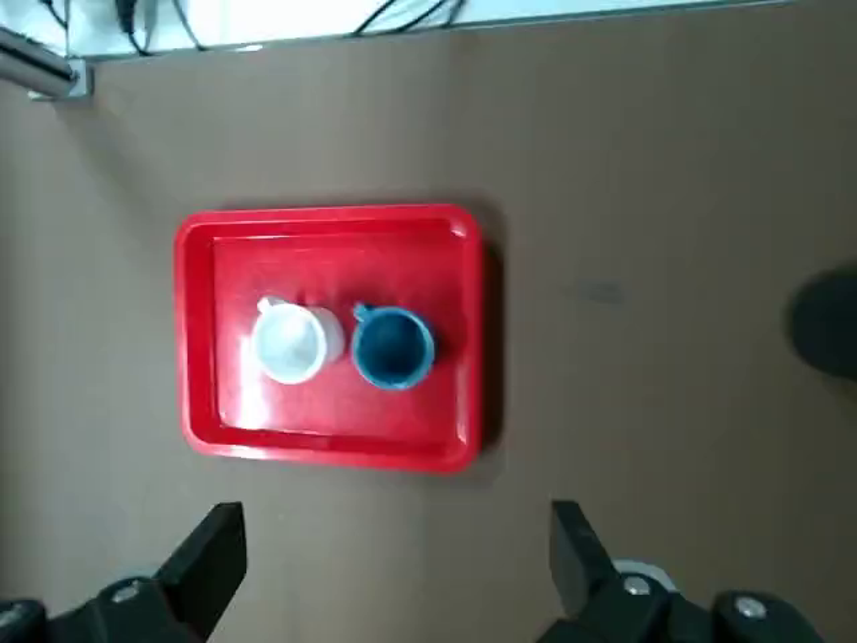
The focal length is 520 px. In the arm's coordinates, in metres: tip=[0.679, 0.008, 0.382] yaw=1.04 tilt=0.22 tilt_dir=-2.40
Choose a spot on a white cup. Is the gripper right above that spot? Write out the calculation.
White cup: pixel (296, 340)
Where the gripper would land: (501, 358)
Offset right in the picture ~ -0.204 m
Offset up in the picture ~ 0.018 m
Picture right, in the arm's axes = (cos(yaw), sin(yaw)) = (cos(1.04), sin(1.04)) = (0.506, 0.862)
Picture up, in the arm's axes = (-sin(yaw), cos(yaw)) = (-0.862, 0.506)
Move = offset right * picture right + offset up * picture up = -0.204 * (0.506, 0.862) + 0.018 * (-0.862, 0.506) = (-0.119, -0.167) m
Goal = tip + move = (0.679, 0.008) + (-0.119, -0.167) = (0.560, -0.159) m
Length of the move = sqrt((-0.119)**2 + (-0.167)**2) = 0.205 m
Lined up (within 0.02 m)? 0.205 >= 0.02, so no
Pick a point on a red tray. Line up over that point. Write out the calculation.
Red tray: pixel (411, 257)
Where the gripper would land: (501, 358)
Offset right in the picture ~ -0.091 m
Offset up in the picture ~ 0.103 m
Picture right, in the arm's axes = (cos(yaw), sin(yaw)) = (cos(1.04), sin(1.04)) = (0.506, 0.862)
Picture up, in the arm's axes = (-sin(yaw), cos(yaw)) = (-0.862, 0.506)
Move = offset right * picture right + offset up * picture up = -0.091 * (0.506, 0.862) + 0.103 * (-0.862, 0.506) = (-0.135, -0.026) m
Goal = tip + move = (0.679, 0.008) + (-0.135, -0.026) = (0.544, -0.018) m
Length of the move = sqrt((-0.135)**2 + (-0.026)**2) = 0.137 m
Lined up already (within 0.02 m)? 0.137 >= 0.02, so no
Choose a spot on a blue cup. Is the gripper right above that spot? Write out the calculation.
Blue cup: pixel (391, 342)
Where the gripper would land: (501, 358)
Offset right in the picture ~ -0.110 m
Offset up in the picture ~ 0.016 m
Picture right, in the arm's axes = (cos(yaw), sin(yaw)) = (cos(1.04), sin(1.04)) = (0.506, 0.862)
Picture up, in the arm's axes = (-sin(yaw), cos(yaw)) = (-0.862, 0.506)
Move = offset right * picture right + offset up * picture up = -0.110 * (0.506, 0.862) + 0.016 * (-0.862, 0.506) = (-0.069, -0.087) m
Goal = tip + move = (0.679, 0.008) + (-0.069, -0.087) = (0.610, -0.079) m
Length of the move = sqrt((-0.069)**2 + (-0.087)**2) = 0.111 m
Lined up (within 0.02 m)? 0.111 >= 0.02, so no
